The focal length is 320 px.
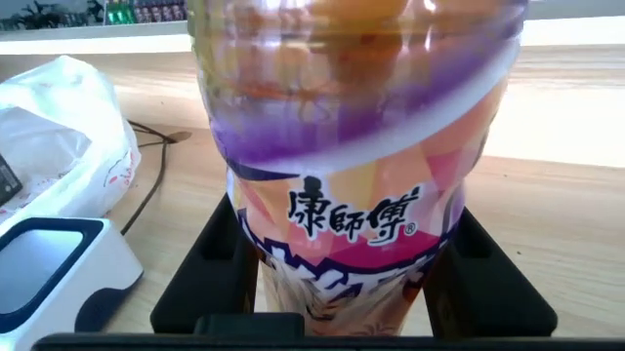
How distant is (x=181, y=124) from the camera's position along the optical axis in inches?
23.97

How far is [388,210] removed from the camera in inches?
2.64

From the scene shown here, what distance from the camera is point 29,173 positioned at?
1.577 ft

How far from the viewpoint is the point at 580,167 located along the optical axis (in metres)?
0.369

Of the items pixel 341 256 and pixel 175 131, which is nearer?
pixel 341 256

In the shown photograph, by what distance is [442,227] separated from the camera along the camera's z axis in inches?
3.07

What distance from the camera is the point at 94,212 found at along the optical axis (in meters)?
0.371

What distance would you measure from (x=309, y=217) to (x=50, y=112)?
0.417 meters

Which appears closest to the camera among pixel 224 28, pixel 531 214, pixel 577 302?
pixel 224 28

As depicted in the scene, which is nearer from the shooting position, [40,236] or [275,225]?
[275,225]

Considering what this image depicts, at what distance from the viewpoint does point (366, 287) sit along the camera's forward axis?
3.13 inches

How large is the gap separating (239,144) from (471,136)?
4.7 cm

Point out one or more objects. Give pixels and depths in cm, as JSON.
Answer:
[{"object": "bottle", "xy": [356, 146], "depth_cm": 5.9}]

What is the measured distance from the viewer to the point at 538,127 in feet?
1.196

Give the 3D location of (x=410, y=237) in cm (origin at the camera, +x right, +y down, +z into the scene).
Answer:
(2.3, 1.4, 7.3)

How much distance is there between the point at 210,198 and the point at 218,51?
36.4 centimetres

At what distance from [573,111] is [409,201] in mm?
386

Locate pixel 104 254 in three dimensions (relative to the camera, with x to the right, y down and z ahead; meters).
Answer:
(-0.164, 0.062, 0.257)
